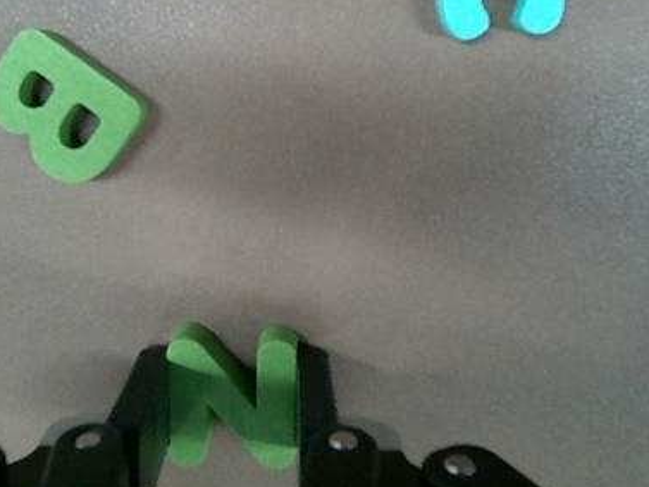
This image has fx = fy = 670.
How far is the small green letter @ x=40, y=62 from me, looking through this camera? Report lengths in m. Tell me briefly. The range from the camera to the small green letter @ x=40, y=62 is 0.139 m.
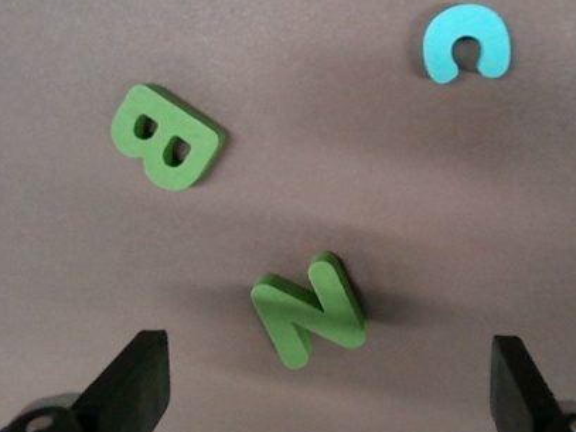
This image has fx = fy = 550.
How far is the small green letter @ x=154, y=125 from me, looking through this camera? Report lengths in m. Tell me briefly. The range from the camera to the small green letter @ x=154, y=125 is 0.171 m.
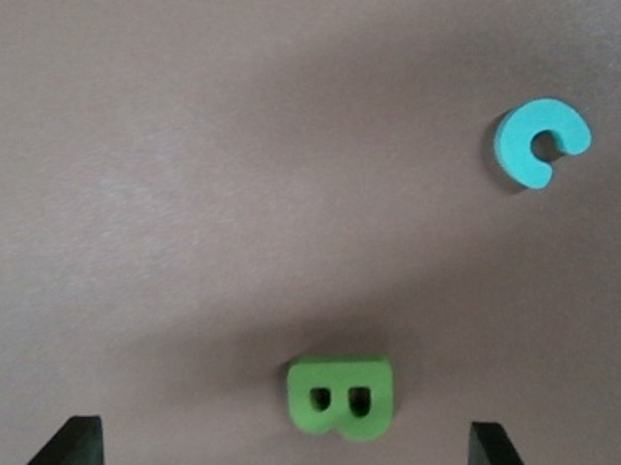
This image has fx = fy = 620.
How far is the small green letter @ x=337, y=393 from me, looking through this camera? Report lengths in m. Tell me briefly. The range from the camera to the small green letter @ x=337, y=393 is 0.185 m.
